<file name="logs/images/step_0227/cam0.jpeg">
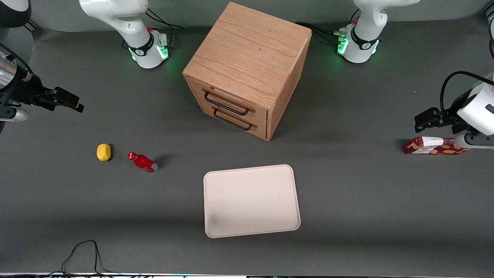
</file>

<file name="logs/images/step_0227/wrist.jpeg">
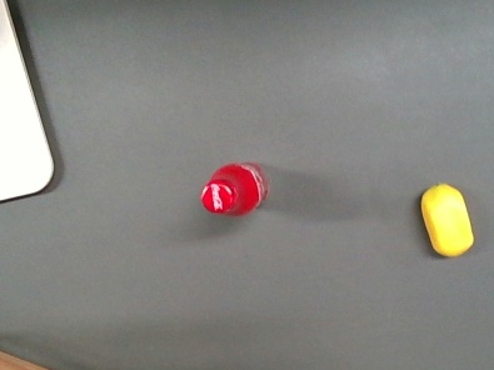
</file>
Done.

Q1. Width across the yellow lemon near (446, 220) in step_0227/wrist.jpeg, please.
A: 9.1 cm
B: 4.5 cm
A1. B

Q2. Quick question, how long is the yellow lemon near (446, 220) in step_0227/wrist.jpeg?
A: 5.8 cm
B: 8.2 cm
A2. B

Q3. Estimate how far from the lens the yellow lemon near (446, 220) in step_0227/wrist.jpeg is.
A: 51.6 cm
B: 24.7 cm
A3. A

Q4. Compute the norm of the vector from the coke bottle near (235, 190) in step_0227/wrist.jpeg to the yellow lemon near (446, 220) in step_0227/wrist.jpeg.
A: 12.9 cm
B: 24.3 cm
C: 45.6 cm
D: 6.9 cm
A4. B

